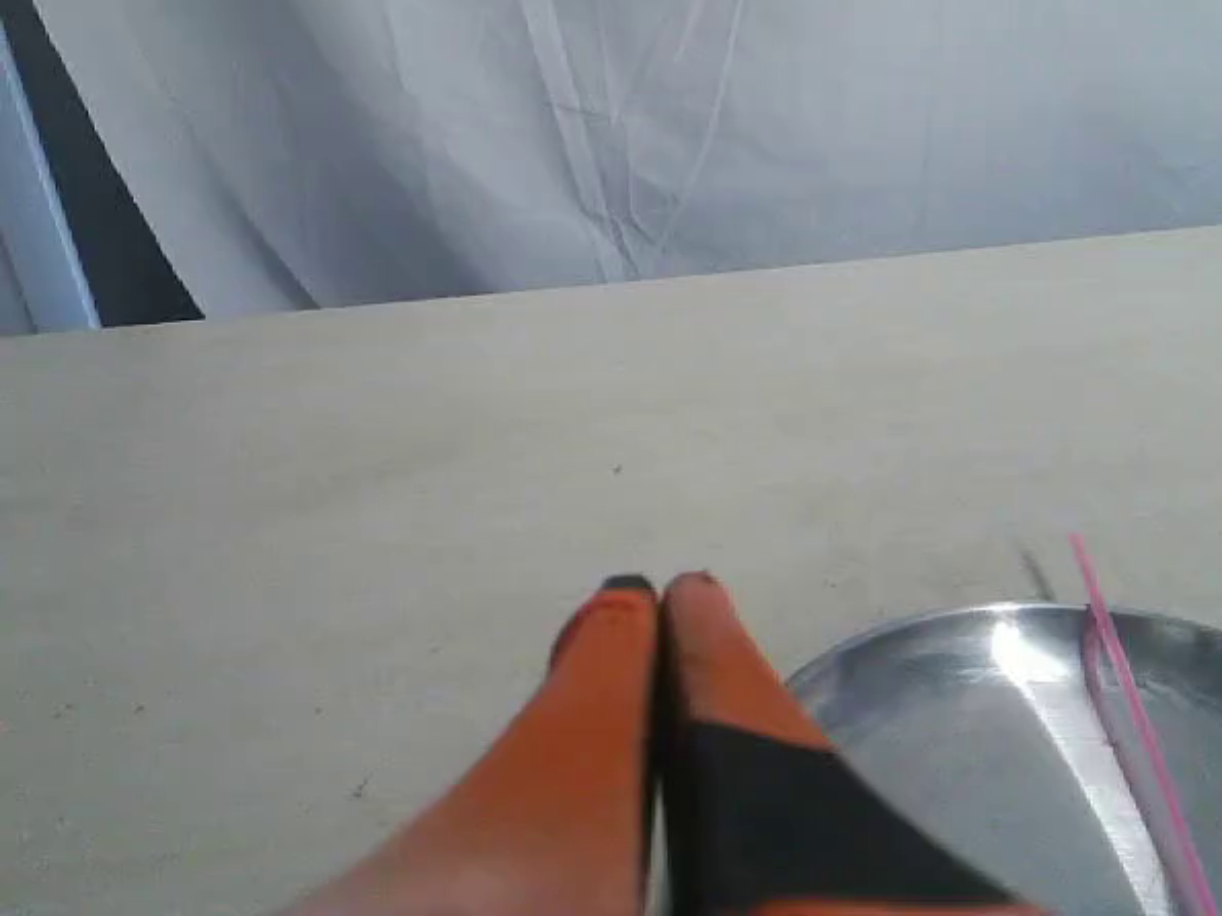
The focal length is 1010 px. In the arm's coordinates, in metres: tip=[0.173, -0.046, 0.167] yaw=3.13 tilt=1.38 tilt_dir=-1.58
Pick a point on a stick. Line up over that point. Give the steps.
Stick: pixel (1159, 760)
Going straight down, the gripper lands: below the picture
Gap right in the picture: about 0.158 m
Gap up in the picture: about 0.131 m
Picture right, in the arm's axes = (cos(yaw), sin(yaw)) = (cos(3.13), sin(3.13)) = (-1.000, 0.012)
Picture up, in the arm's axes = (-sin(yaw), cos(yaw)) = (-0.012, -1.000)
Move = gap right * picture right + gap up * picture up = 0.158 * (-1.000, 0.012) + 0.131 * (-0.012, -1.000) = (-0.160, -0.129) m
New position = tip + move = (0.173, -0.046) + (-0.160, -0.129) = (0.013, -0.175) m
Distance to move = sqrt((-0.160)^2 + (-0.129)^2) = 0.206 m
Already lined up (within 0.02 m)? 0.206 >= 0.02, so no
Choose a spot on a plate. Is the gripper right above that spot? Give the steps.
Plate: pixel (964, 721)
Going straight down, the gripper lands: below the picture
Gap right in the picture: about 0.102 m
Gap up in the picture: about 0.148 m
Picture right, in the arm's axes = (cos(yaw), sin(yaw)) = (cos(3.13), sin(3.13)) = (-1.000, 0.012)
Picture up, in the arm's axes = (-sin(yaw), cos(yaw)) = (-0.012, -1.000)
Move = gap right * picture right + gap up * picture up = 0.102 * (-1.000, 0.012) + 0.148 * (-0.012, -1.000) = (-0.104, -0.147) m
New position = tip + move = (0.173, -0.046) + (-0.104, -0.147) = (0.069, -0.193) m
Distance to move = sqrt((-0.104)^2 + (-0.147)^2) = 0.180 m
Lined up (within 0.02 m)? 0.180 >= 0.02, so no
